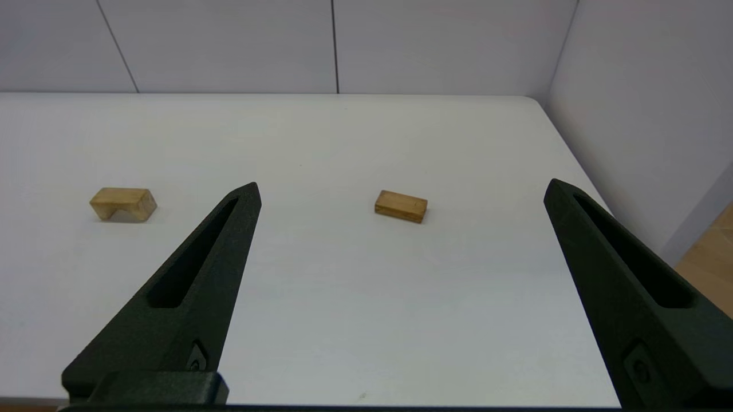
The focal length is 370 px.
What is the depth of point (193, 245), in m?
0.09
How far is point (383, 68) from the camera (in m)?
0.66
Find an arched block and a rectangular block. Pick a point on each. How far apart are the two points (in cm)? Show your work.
Arched block: pixel (123, 203), depth ~ 42.2 cm
Rectangular block: pixel (401, 206), depth ~ 42.9 cm
Offset across the image ~ 32.0 cm
Depth offset = 42.9 - 42.2 = 0.7 cm
Straight-line distance = sqrt(offset across the image**2 + depth offset**2) = sqrt(32.0**2 + 0.7**2) = 32.0 cm
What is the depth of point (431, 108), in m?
0.65
